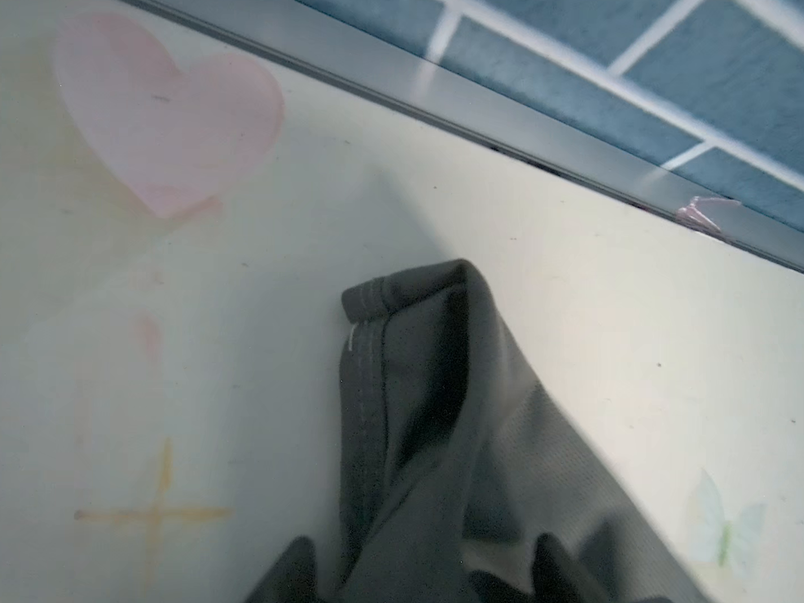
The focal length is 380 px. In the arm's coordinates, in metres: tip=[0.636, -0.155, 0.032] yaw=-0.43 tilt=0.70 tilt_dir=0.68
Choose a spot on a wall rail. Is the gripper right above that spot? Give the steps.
Wall rail: at (539, 134)
Going straight down, the gripper lands at: (399, 533)
Error right in the image ≈ 0.064 m
Error up in the image ≈ 0.137 m
Image right, in the arm's axes = (cos(yaw), sin(yaw)) = (cos(-0.43), sin(-0.43)) = (0.909, -0.417)
Image up, in the arm's axes = (-sin(yaw), cos(yaw)) = (0.417, 0.909)
Move = error right · image right + error up · image up = 0.064 · (0.909, -0.417) + 0.137 · (0.417, 0.909) = (0.115, 0.098) m
Target = tip + move = (0.636, -0.155) + (0.115, 0.098) = (0.751, -0.057) m
Distance to move = √(0.115² + 0.098²) = 0.151 m
Lined up (within 0.02 m)? 0.151 ≥ 0.02, so no
